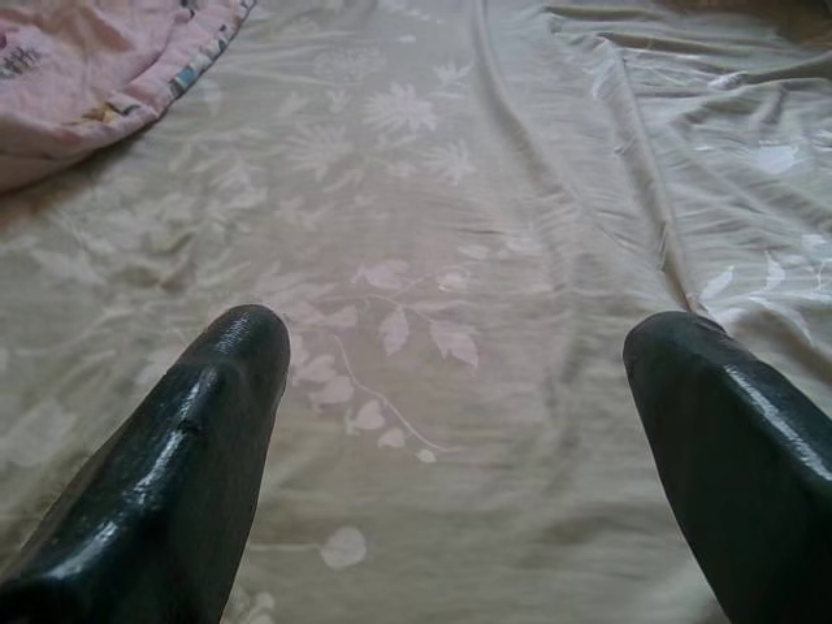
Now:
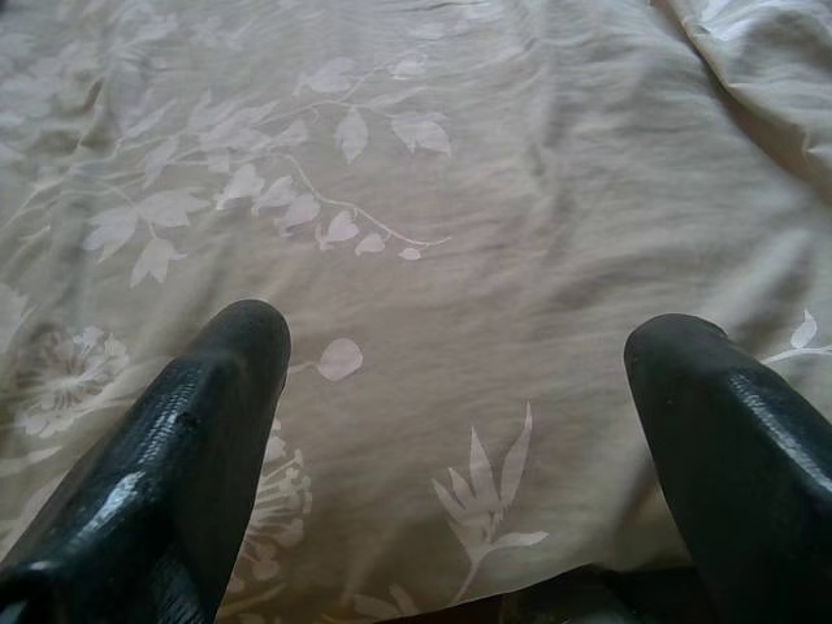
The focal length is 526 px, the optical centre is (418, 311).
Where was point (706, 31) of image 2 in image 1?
[706, 309]
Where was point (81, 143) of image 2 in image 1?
[159, 285]
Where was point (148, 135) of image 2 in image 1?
[218, 289]
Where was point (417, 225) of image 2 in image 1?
[437, 429]
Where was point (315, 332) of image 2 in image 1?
[325, 514]
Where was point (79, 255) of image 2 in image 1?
[130, 388]
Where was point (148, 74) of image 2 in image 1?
[232, 236]
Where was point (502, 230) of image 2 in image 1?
[511, 452]
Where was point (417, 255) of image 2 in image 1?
[432, 458]
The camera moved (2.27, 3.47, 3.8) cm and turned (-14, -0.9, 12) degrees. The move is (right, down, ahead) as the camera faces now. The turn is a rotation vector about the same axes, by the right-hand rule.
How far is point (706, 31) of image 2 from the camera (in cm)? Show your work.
Match in image 1: (706, 309)
Lens distortion: small
Without the rotation = (706, 309) rotated by (14, 0.9, -12) degrees = (710, 113)
Shift in y = 113 - 31 = 82 px
Pixels from centre = 113 - 311 = -198 px
Depth = (focal length * move down - pixels from centre * move ahead) / shift = (526 * 3.47 - (-198) * 3.8) / 82 = (1825.22 - (-752.4)) / 82 = 2577.62 / 82 = 31.4 cm
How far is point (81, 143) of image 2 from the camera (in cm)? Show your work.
Match in image 1: (159, 285)
Lens distortion: small
Without the rotation = (159, 285) rotated by (14, 0.9, -12) degrees = (148, 210)
Shift in x = 148 - 81 = 67 px
Pixels from centre = 148 - 418 = -270 px
Depth = (focal length * move right - pixels from centre * move ahead) / shift = (526 * 2.27 - (-270) * 3.8) / 67 = (1194.02 - (-1026)) / 67 = 2220.02 / 67 = 33.1 cm
